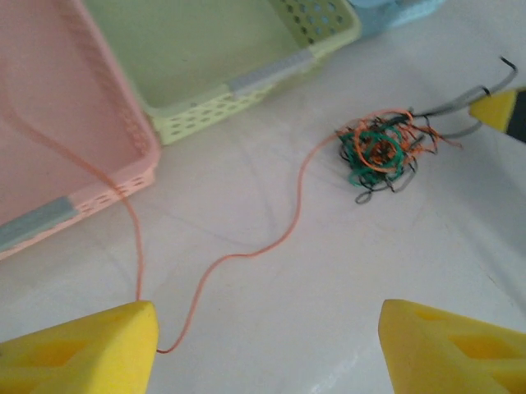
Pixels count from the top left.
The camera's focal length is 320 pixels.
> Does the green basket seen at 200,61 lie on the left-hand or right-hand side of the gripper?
left
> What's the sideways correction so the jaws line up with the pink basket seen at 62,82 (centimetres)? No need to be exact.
left 19 centimetres
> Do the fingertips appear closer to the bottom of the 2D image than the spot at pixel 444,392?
no
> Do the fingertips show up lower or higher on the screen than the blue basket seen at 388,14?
lower
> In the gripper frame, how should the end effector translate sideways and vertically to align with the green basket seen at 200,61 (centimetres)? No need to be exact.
left 7 centimetres, then up 5 centimetres
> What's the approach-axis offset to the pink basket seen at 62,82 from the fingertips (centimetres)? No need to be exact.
~24 centimetres
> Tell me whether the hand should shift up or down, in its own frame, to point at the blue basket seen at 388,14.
up
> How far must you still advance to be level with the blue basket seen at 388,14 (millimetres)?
~328 millimetres
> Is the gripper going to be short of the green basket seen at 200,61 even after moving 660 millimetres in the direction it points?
no
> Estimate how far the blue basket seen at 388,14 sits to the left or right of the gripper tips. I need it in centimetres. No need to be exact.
right 13 centimetres
